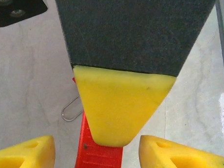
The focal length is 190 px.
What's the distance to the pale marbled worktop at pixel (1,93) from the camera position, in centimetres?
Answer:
39.6 cm
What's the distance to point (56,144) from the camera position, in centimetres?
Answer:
33.3 cm
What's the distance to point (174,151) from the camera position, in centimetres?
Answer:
7.7 cm
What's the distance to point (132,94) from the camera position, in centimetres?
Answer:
6.4 cm
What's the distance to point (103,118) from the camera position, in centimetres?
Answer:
7.2 cm
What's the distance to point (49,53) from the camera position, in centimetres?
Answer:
41.6 cm
